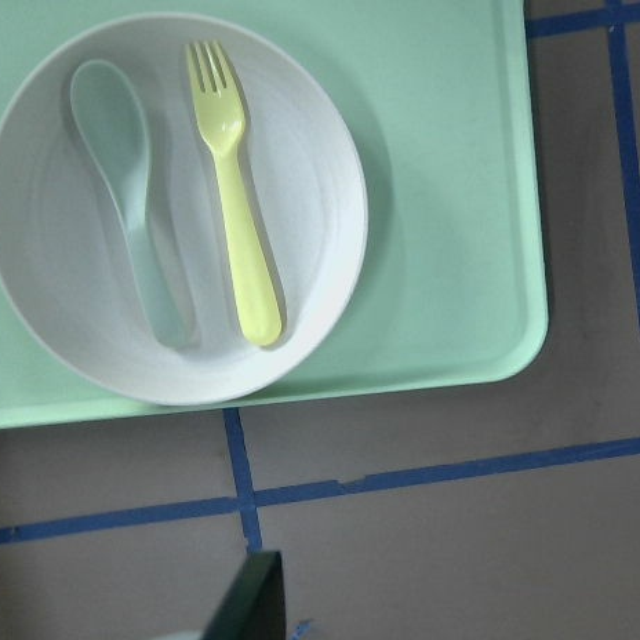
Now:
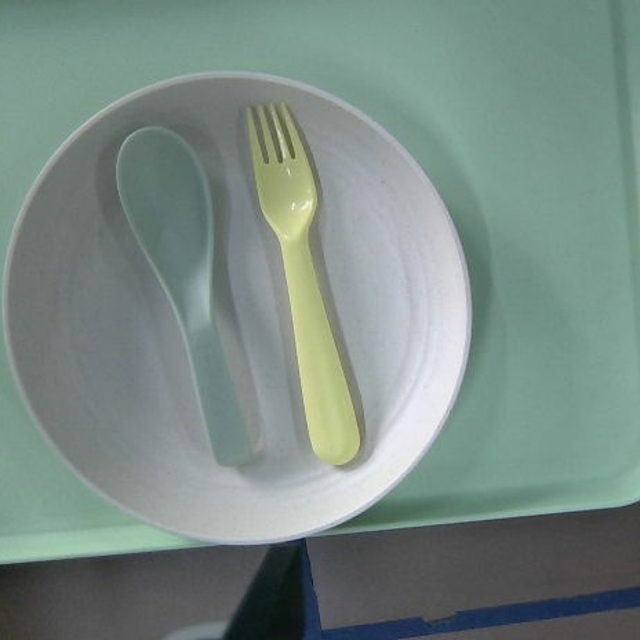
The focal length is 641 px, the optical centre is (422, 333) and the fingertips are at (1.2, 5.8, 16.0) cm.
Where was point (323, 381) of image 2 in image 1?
[250, 275]
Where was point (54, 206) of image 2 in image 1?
[23, 124]
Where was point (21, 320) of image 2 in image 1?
out of view
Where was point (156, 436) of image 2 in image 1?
[109, 321]
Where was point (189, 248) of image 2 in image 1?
[128, 164]
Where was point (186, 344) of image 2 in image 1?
[127, 244]
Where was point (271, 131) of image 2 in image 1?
[206, 64]
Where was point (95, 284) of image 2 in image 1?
[56, 193]
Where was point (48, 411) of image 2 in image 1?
[21, 296]
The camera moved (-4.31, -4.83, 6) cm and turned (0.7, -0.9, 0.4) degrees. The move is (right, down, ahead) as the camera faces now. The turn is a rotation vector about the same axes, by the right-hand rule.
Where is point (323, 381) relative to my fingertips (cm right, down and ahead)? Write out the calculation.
Match in image 1: (250, 275)
Lens distortion: small
With the camera's turn undone = (250, 275) rotated by (-0.7, 0.9, -0.4) degrees = (261, 284)
Parallax in y = 284 - 381 = -97 px
Pixels from centre = 284 - 333 = -49 px
Depth = (focal length × move down - pixels from centre × move ahead) / parallax = (641 × (-4.83) - (-49) × 6) / (-97) = (-3096.03 - (-294)) / (-97) = -2802.03 / (-97) = 28.9 cm
Right of the camera = (x - centre x) × depth / focal length = (323 - 422) × 28.9 / 641 = -4.5 cm
Down from the camera = (y - centre y) × depth / focal length = (381 - 333) × 28.9 / 641 = 2.2 cm
From the fingertips = (right, down, depth) - fingertips = (-4.5, 2.2, 28.9) - (1.2, 5.8, 16.0) = (-5.7, -3.6, 12.9) cm
Would closing now pinch that exact spot? no
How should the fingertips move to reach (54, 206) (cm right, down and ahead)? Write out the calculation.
Match in image 1: (23, 124)
Lens distortion: small
With the camera's turn undone = (23, 124) rotated by (-0.7, 0.9, -0.4) degrees = (37, 137)
Parallax in y = 137 - 206 = -69 px
Pixels from centre = 137 - 333 = -196 px
Depth = (focal length × move down - pixels from centre × move ahead) / parallax = (641 × (-4.83) - (-196) × 6) / (-69) = (-3096.03 - (-1176)) / (-69) = -1920.03 / (-69) = 27.8 cm
Right of the camera = (x - centre x) × depth / focal length = (54 - 422) × 27.8 / 641 = -16.0 cm
Down from the camera = (y - centre y) × depth / focal length = (206 - 333) × 27.8 / 641 = -5.5 cm
From the fingertips = (right, down, depth) - fingertips = (-16.0, -5.5, 27.8) - (1.2, 5.8, 16.0) = (-17.2, -11.3, 11.8) cm
Would closing now pinch that exact spot? no
